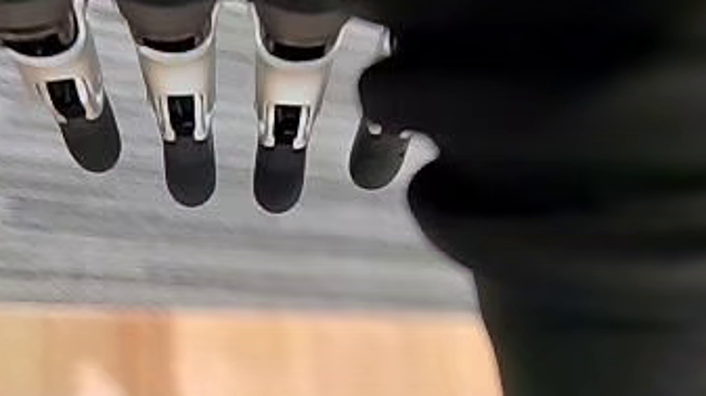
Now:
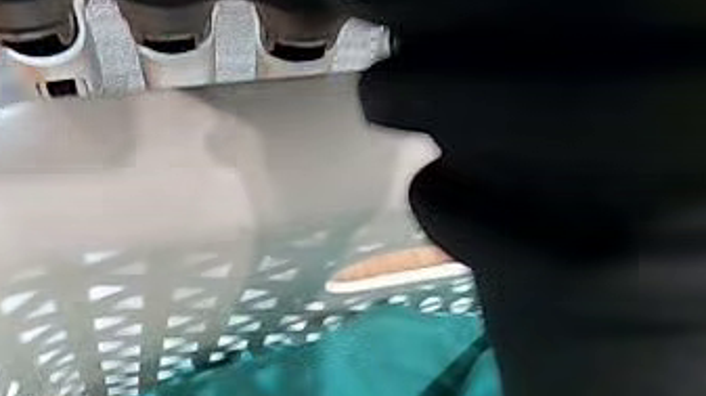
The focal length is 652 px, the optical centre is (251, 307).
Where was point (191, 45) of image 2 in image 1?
on the gripper
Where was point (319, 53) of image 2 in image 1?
on the gripper
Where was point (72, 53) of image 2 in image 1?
on the gripper
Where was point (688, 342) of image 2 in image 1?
on the gripper
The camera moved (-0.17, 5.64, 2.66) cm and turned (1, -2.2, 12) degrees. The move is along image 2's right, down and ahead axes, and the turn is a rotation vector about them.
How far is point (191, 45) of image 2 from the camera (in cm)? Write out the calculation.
Same point in image 1: it moves with the camera, so can't triangulate
Depth by eye ≈ 12.9 cm
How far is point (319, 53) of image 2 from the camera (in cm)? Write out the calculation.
Same point in image 1: it moves with the camera, so can't triangulate
Depth by eye ≈ 12.7 cm
